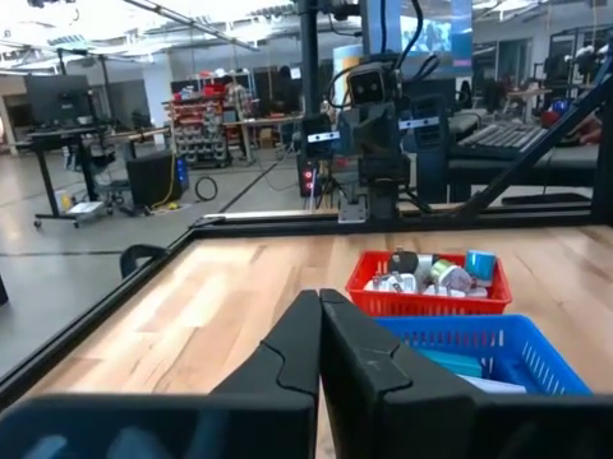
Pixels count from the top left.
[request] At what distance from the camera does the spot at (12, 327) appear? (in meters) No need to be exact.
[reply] Somewhere near 2.14 m.
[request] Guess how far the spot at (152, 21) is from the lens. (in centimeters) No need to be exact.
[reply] That's 452 cm.
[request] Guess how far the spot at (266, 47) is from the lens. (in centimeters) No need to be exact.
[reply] Roughly 480 cm from the viewpoint.
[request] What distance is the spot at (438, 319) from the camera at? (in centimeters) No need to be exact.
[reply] The depth is 36 cm.
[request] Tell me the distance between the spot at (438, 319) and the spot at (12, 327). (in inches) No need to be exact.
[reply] About 99 in, straight-line.
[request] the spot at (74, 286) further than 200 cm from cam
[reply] yes
